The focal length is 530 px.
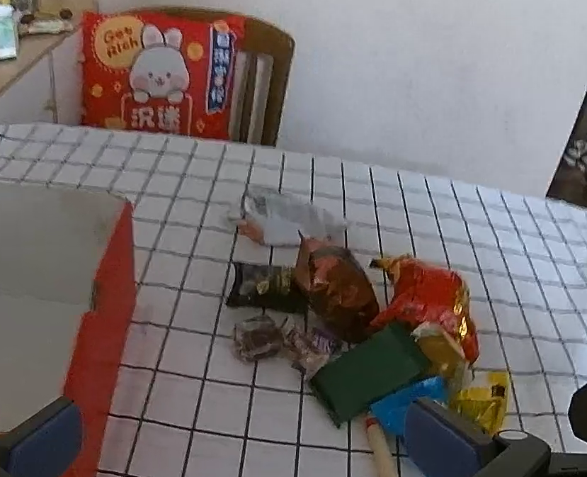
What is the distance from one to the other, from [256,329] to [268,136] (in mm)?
919

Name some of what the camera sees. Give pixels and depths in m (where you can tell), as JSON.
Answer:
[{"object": "checked tablecloth", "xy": [534, 266], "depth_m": 0.593}, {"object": "empty red box", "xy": [102, 365]}]

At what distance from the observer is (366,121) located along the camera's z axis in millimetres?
1355

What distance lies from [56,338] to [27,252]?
7.9 centimetres

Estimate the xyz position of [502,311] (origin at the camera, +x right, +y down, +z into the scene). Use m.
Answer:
(0.219, 0.072, 0.519)

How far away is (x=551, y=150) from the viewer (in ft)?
4.59

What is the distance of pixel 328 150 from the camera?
1.40 m

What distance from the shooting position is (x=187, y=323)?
1.457 feet

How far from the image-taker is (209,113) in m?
1.18

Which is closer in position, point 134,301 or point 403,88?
point 134,301

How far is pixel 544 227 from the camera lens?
66.9 centimetres

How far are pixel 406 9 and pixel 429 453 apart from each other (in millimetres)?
1243

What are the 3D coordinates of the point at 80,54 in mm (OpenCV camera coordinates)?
(-464, -417, 1065)

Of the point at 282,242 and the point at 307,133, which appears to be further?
the point at 307,133

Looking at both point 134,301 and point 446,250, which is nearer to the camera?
point 134,301

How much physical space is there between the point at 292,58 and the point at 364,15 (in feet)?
0.73

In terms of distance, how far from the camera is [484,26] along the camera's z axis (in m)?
1.20

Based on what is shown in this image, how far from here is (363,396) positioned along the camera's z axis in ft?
1.27
